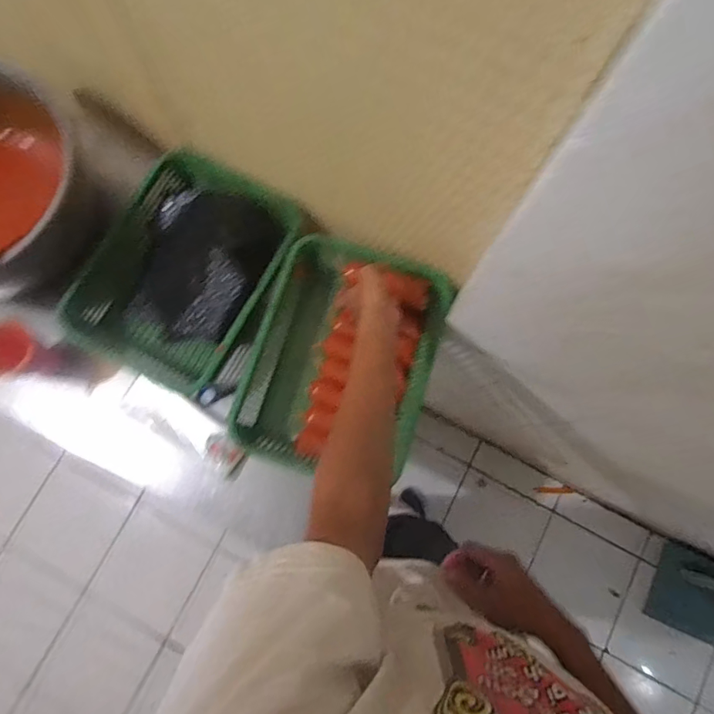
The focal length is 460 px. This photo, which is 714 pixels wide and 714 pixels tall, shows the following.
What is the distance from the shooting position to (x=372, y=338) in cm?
54.0

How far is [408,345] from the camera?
73.1 cm

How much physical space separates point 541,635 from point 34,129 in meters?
1.113

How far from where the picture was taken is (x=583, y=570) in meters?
1.515

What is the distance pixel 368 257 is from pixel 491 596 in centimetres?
50.0

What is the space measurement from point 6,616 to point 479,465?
167.3 cm

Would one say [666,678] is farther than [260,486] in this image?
Yes

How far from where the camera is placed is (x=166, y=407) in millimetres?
717

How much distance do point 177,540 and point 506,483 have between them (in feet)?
3.689

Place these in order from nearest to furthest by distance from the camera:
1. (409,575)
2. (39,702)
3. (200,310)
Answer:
(409,575), (200,310), (39,702)

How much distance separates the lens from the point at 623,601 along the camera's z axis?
1488mm

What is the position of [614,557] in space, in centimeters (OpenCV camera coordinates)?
(83.9, 65.6, 150.0)

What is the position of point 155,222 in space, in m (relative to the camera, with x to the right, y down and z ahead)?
(-0.338, -0.225, 0.770)

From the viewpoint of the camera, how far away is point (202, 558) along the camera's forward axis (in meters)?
1.535

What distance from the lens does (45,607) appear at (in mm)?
1596

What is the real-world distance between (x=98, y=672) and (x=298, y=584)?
162.1cm

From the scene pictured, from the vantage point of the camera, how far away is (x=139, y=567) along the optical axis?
1.534 m

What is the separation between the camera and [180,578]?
152.2cm

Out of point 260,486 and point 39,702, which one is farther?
point 39,702

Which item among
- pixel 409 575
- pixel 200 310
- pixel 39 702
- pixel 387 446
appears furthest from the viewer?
pixel 39 702

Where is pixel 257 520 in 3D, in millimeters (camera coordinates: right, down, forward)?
(-156, 254, 716)

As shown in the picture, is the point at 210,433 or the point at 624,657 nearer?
the point at 210,433

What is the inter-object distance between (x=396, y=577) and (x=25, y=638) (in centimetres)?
165.3
